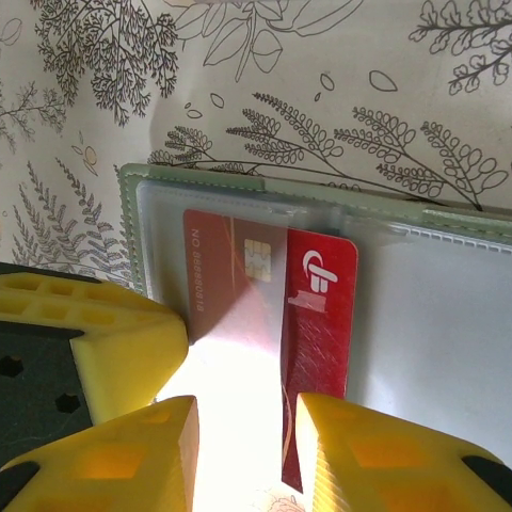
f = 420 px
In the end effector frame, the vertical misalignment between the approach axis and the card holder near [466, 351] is 0.6 inches up.
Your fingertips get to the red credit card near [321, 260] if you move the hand 0.7 inches to the right, 1.1 inches up and 0.8 inches forward.
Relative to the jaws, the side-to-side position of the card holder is 1.9 inches to the right.
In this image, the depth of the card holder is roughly 3.5 inches.
